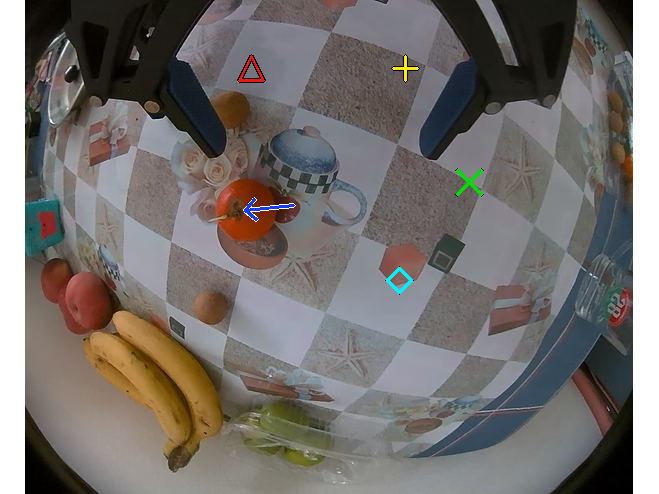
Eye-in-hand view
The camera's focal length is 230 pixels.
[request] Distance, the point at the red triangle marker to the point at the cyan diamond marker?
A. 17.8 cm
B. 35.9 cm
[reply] A
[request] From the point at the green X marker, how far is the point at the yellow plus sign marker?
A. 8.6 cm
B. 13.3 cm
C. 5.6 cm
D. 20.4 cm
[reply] A
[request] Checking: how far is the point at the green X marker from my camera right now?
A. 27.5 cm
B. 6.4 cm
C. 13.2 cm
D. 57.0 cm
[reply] C
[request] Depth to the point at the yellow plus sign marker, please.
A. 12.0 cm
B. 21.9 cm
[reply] A
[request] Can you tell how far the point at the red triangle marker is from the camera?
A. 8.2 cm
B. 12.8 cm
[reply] B
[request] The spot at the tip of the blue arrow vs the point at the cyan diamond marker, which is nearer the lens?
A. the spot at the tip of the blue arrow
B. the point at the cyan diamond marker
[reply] A
